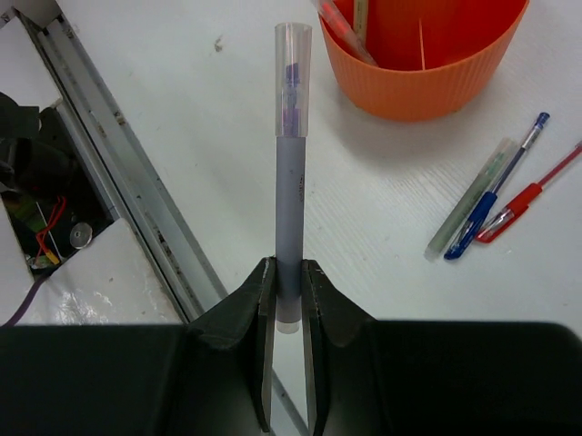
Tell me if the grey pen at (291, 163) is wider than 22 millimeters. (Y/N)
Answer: N.
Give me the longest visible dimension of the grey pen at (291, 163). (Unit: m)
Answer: 0.117 meters.
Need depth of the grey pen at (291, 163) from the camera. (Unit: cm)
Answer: 13.2 centimeters.
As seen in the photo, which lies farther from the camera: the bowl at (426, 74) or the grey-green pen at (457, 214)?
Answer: The grey-green pen.
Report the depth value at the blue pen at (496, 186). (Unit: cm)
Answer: 29.4 centimeters.
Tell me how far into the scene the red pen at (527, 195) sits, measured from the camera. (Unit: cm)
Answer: 28.3 centimeters.
